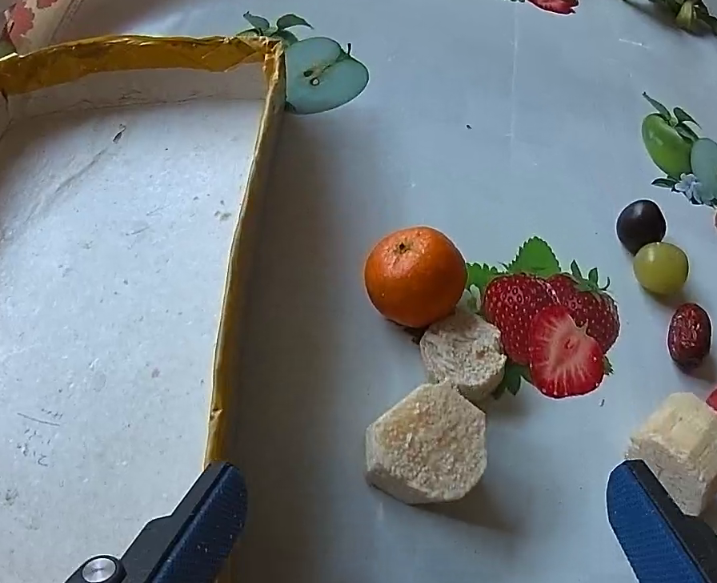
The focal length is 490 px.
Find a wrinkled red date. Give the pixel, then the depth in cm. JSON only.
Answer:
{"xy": [689, 332], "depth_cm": 16.7}

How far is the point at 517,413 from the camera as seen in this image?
0.539ft

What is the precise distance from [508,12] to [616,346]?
9.07 inches

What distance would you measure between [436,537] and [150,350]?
4.68 inches

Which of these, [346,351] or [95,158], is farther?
[95,158]

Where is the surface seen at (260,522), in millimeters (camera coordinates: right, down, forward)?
(-33, 71, 141)

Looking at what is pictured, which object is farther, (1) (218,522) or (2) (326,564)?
(2) (326,564)

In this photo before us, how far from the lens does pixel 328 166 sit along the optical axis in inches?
8.81

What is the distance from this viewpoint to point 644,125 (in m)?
0.250

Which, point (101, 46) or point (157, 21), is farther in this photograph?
point (157, 21)

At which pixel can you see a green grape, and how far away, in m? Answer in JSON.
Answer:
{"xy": [659, 267], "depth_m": 0.185}

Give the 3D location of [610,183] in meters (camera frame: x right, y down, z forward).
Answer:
(0.130, -0.059, 0.230)

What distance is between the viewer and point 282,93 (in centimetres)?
22.5

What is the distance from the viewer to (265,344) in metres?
0.175

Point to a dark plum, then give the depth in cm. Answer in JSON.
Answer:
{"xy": [642, 223], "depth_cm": 19.4}

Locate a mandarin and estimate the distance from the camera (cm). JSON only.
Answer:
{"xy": [414, 276], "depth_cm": 16.1}

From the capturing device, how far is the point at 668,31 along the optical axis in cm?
31.1

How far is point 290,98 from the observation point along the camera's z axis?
9.73 inches

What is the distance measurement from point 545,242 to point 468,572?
142mm

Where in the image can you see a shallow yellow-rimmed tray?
(225,299)

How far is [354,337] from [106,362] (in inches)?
3.72

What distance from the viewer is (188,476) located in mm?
145
